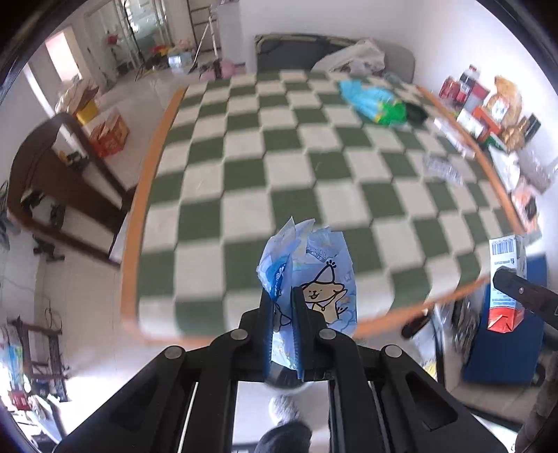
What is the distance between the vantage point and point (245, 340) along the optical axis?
7.2cm

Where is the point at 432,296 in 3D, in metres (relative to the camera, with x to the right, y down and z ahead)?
(0.246, 0.098, 0.274)

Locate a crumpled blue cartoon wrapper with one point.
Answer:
(310, 275)

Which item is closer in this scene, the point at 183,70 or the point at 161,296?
the point at 161,296

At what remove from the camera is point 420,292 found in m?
0.27

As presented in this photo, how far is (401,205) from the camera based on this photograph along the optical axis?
1.038ft

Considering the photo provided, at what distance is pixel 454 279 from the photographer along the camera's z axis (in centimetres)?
26.9

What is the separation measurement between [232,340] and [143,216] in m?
0.33

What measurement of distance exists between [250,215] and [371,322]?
0.792ft

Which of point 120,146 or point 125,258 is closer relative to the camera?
point 125,258

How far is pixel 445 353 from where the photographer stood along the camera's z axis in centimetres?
45.3

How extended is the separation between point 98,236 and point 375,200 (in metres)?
1.64

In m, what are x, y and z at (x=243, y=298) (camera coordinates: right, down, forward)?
(-0.048, 0.079, 0.260)

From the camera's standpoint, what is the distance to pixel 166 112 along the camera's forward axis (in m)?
0.44

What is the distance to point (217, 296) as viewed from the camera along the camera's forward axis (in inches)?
10.27

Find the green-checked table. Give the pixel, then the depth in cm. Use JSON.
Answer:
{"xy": [244, 167], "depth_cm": 34.7}

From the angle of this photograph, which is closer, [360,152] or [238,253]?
[238,253]

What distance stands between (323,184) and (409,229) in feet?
0.52

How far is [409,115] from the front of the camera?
427mm
